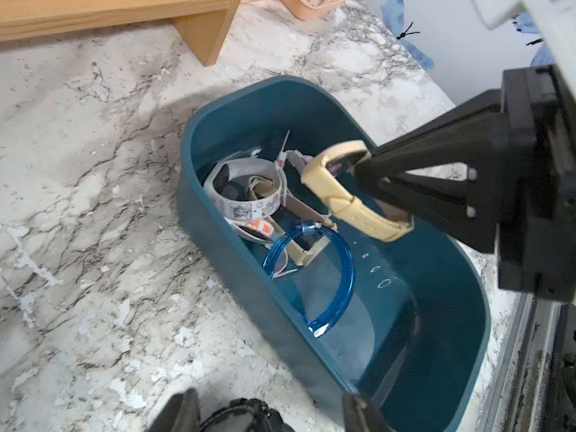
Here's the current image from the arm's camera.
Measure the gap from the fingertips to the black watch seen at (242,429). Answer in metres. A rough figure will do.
0.10 m
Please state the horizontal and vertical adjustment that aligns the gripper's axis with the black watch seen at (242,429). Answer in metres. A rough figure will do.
left by 0.01 m, down by 0.09 m
